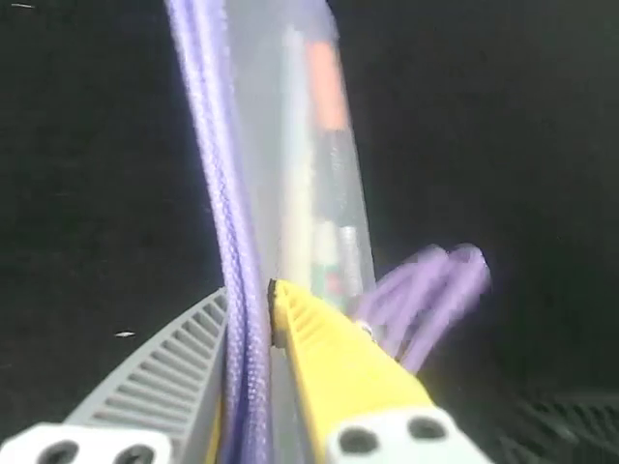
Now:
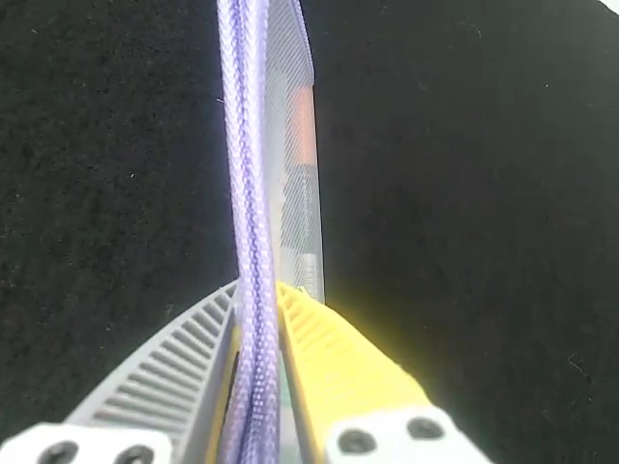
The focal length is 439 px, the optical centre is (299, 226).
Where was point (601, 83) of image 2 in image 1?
out of view
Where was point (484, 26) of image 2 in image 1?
out of view
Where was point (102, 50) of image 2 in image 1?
out of view
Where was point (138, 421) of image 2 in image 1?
on the gripper
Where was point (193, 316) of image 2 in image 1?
on the gripper
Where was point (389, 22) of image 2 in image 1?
out of view
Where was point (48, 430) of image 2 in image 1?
on the gripper
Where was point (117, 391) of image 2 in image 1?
on the gripper
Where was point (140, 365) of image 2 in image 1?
on the gripper
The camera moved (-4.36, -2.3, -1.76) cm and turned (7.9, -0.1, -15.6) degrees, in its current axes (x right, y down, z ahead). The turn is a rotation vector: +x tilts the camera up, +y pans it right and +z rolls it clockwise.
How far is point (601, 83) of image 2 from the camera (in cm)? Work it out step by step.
Same point in image 1: out of view, so can't triangulate
Depth ≈ 33.5 cm
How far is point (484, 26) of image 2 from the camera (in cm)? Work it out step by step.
Same point in image 1: out of view, so can't triangulate
Depth ≈ 30.8 cm
